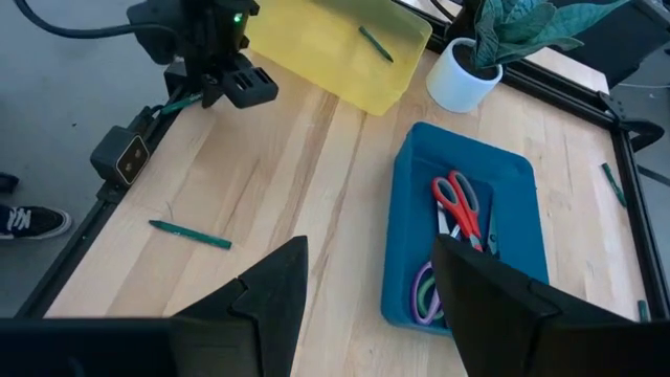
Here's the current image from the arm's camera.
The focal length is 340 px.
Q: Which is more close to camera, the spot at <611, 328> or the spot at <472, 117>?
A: Closer: the spot at <611, 328>
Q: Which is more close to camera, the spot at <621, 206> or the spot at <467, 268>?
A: Closer: the spot at <467, 268>
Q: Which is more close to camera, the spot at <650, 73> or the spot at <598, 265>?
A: Closer: the spot at <598, 265>
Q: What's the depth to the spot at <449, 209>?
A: Approximately 453 mm.
